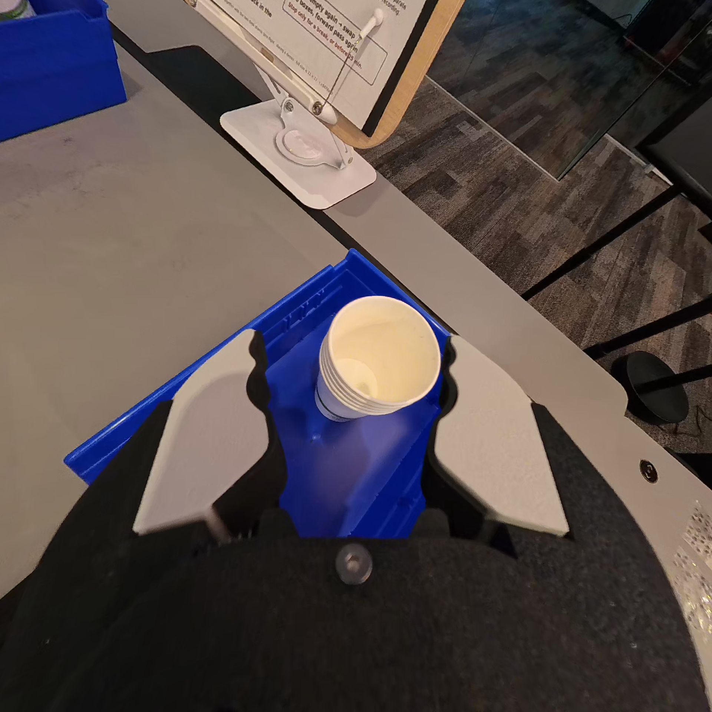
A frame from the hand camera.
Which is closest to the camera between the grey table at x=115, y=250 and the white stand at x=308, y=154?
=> grey table
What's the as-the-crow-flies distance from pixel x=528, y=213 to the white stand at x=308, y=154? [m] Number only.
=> 1.947
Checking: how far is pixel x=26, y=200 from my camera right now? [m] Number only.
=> 0.338
